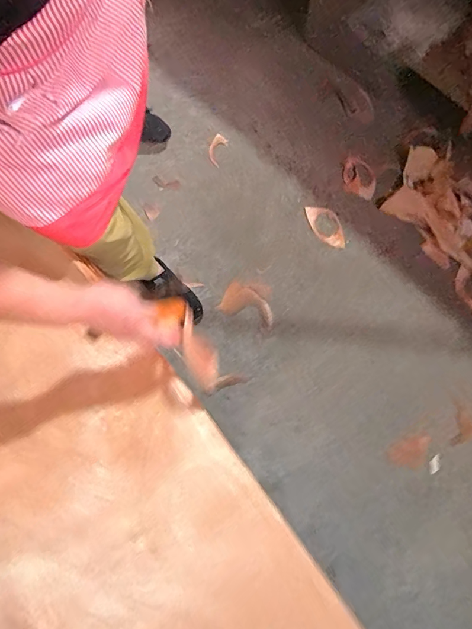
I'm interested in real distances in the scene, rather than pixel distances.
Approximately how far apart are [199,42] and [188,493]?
1403mm

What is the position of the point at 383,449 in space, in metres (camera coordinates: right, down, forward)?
(0.362, 0.323, 1.037)

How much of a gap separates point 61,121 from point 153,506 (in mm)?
562

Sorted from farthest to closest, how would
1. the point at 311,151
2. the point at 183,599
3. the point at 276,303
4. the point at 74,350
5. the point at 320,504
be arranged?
the point at 311,151
the point at 276,303
the point at 320,504
the point at 74,350
the point at 183,599

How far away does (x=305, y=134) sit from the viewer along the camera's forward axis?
1325 millimetres

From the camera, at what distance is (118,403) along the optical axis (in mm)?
687

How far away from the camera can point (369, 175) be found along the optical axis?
1.232 m

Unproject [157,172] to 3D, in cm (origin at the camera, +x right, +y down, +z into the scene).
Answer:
(-24.7, -45.2, 125.6)

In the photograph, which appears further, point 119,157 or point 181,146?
point 181,146

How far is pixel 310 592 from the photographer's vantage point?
60.2 centimetres

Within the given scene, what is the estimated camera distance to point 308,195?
1.211 metres

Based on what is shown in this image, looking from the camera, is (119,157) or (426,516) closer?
(119,157)

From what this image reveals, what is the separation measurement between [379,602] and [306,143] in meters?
1.234

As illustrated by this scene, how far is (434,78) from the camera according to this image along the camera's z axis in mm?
1102

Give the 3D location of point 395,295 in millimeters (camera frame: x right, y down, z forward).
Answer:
(440, -57, 1117)

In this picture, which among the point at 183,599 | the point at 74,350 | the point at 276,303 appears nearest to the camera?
the point at 183,599

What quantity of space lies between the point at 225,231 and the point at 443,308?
644 millimetres

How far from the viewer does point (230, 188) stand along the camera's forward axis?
4.061ft

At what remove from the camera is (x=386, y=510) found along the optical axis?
99.4 centimetres

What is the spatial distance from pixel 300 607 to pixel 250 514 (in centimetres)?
12.7

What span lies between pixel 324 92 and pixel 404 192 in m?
0.449

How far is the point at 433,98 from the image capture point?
113.4 centimetres
